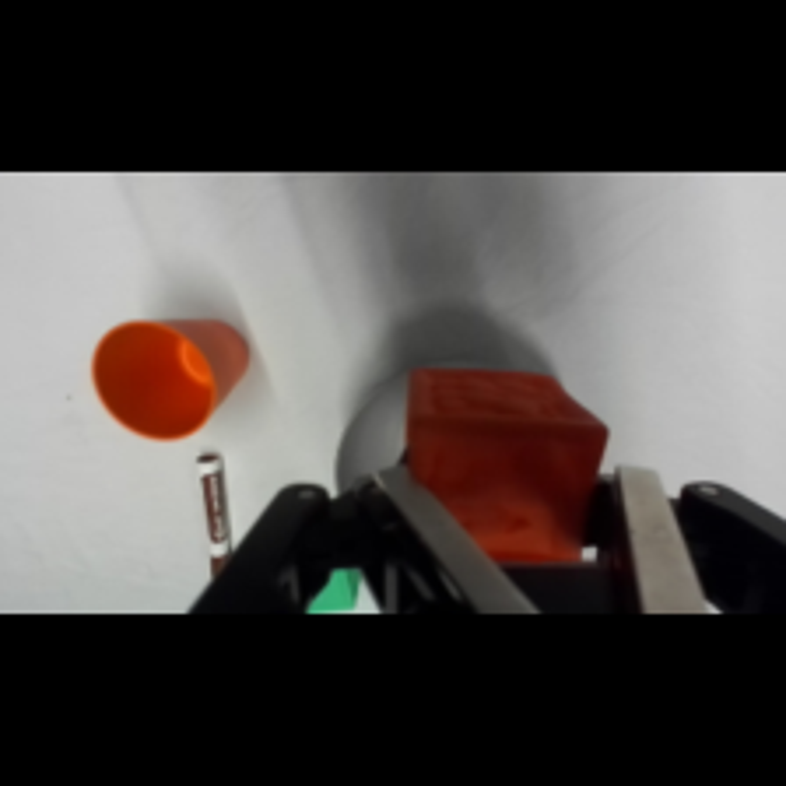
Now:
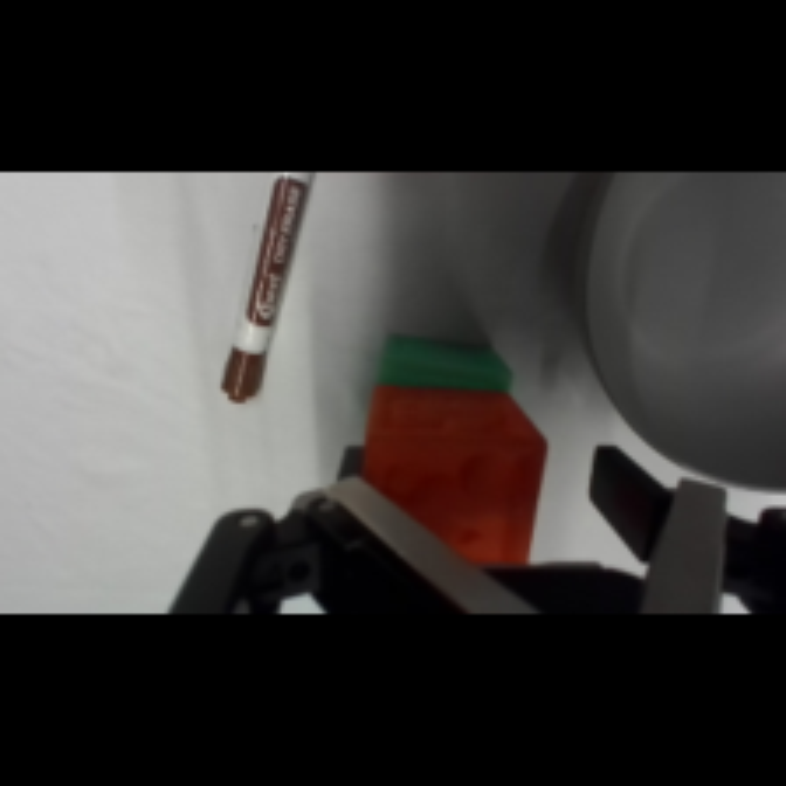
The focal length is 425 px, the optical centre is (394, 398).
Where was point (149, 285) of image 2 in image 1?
[158, 532]
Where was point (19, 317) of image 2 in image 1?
[98, 564]
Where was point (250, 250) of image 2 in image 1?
[203, 503]
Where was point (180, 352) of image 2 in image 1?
[185, 560]
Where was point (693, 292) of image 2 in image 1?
hidden
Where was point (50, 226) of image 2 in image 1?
[101, 517]
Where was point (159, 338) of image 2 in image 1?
[172, 556]
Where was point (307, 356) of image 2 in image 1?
hidden
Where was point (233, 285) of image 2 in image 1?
[200, 521]
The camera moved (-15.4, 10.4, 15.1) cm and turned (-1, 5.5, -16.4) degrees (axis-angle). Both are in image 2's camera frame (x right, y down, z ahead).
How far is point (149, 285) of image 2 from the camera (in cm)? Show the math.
In image 1: (158, 532)
Lens distortion: small
Without the rotation = (158, 532) rotated by (1, -5.5, 16.4) degrees = (73, 450)
Shift in y = 450 - 285 = 165 px
Pixels from centre = 450 - 398 = 52 px
Depth = (focal length * move down - pixels from centre * move ahead) / shift = (425 * 10.4 - 52 * 15.1) / 165 = (4420 - 785.2) / 165 = 3634.8 / 165 = 22.0 cm
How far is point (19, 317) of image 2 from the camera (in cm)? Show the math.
In image 1: (98, 564)
Lens distortion: small
Without the rotation = (98, 564) rotated by (1, -5.5, 16.4) degrees = (-3, 466)
Shift in y = 466 - 317 = 149 px
Pixels from centre = 466 - 398 = 68 px
Depth = (focal length * move down - pixels from centre * move ahead) / shift = (425 * 10.4 - 68 * 15.1) / 149 = (4420 - 1026.8) / 149 = 3393.2 / 149 = 22.8 cm
